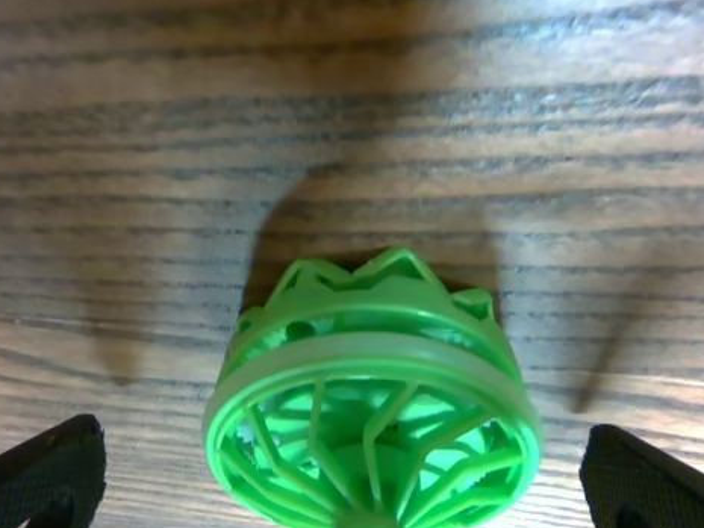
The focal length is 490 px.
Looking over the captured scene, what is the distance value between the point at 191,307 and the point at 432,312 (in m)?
0.046

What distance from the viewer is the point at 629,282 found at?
82mm

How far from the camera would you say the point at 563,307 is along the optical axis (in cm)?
8.6

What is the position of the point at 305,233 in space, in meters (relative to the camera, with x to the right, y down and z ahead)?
(-0.008, -0.005, 0.079)

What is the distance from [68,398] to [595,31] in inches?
4.65

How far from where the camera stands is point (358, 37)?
62 millimetres

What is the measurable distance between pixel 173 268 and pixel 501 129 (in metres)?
0.057

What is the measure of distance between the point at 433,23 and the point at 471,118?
1.3 cm

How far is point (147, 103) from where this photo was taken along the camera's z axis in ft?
0.223

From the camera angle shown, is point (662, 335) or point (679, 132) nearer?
point (679, 132)

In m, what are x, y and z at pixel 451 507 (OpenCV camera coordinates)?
(0.015, 0.037, 0.075)

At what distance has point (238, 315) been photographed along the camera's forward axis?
0.295ft

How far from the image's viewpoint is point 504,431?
0.069 m

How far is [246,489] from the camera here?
7.9 centimetres

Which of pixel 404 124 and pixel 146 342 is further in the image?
pixel 146 342

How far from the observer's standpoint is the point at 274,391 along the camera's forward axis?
0.064m

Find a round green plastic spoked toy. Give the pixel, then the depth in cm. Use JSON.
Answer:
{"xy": [368, 394], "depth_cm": 6.7}
